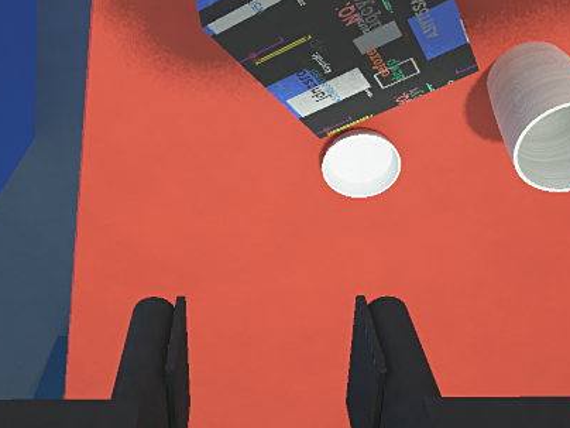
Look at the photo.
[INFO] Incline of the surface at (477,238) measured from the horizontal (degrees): 0
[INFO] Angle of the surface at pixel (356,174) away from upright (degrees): 89
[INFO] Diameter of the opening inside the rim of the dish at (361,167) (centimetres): 5
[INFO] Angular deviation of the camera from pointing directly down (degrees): 41
